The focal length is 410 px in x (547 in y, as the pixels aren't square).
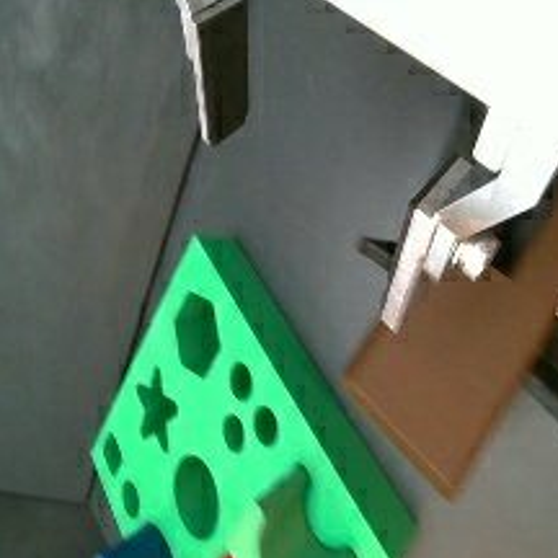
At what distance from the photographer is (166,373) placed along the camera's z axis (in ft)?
1.15

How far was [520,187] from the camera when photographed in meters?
0.09

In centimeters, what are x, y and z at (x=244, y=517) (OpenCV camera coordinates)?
(-2.1, 10.7, 23.8)

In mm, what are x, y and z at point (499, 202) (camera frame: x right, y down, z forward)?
(52, -13, 95)

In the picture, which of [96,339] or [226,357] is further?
[96,339]

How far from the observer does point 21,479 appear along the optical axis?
479 millimetres

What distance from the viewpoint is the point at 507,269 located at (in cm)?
23.8

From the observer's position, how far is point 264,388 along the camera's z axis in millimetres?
290

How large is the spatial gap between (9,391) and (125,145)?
24.9cm

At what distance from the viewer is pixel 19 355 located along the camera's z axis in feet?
1.40

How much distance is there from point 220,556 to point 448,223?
0.952ft

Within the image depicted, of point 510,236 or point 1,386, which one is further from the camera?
point 1,386

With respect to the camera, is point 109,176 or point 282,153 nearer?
point 282,153

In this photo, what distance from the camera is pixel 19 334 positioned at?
16.51 inches

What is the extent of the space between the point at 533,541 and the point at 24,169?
0.45 meters

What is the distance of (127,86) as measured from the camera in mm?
359

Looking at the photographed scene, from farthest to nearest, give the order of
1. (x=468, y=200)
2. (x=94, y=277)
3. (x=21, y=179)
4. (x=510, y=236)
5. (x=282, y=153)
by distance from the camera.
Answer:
(x=94, y=277) > (x=21, y=179) > (x=282, y=153) > (x=510, y=236) > (x=468, y=200)

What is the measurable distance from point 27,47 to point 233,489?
1.056ft

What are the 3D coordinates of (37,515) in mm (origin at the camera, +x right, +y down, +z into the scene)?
(-292, 215, 481)

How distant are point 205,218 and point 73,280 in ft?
0.48

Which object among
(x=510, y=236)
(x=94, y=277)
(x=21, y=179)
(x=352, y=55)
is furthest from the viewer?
(x=94, y=277)

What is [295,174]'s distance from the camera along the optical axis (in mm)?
332

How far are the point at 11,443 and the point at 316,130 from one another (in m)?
0.43
